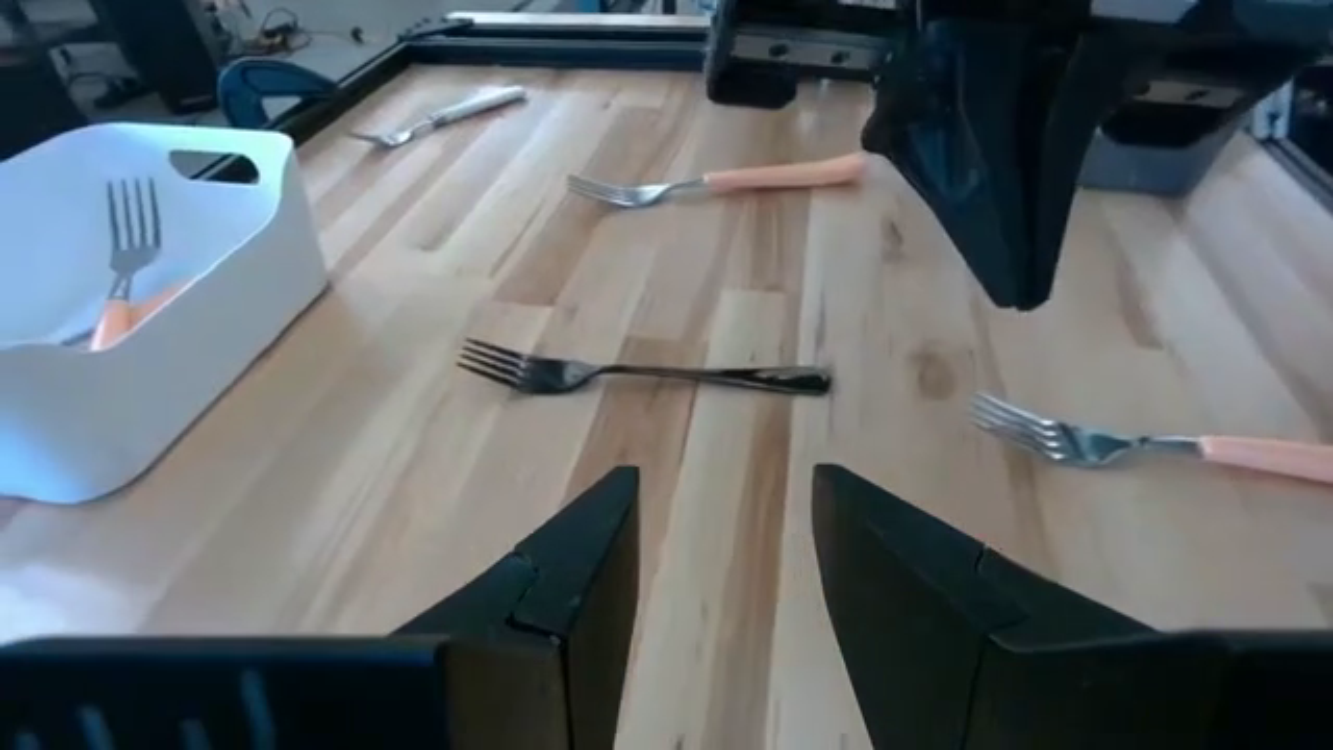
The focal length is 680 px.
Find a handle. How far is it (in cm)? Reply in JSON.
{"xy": [840, 169], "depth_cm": 45.8}
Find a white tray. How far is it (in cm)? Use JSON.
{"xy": [98, 407], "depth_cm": 26.4}
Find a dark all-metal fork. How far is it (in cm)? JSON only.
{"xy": [538, 376], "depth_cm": 32.6}
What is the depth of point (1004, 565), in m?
0.071
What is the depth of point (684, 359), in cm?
33.3
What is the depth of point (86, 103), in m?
3.114
